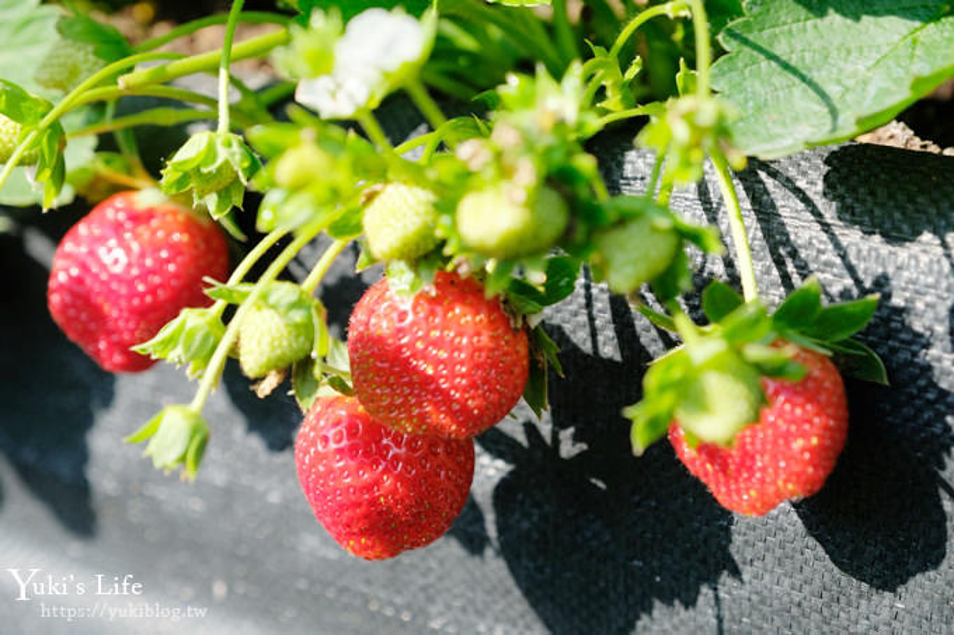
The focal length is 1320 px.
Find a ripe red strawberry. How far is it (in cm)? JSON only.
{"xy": [131, 274], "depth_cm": 29.0}
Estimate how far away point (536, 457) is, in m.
0.290
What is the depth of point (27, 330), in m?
0.376
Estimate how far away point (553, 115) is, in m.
0.185
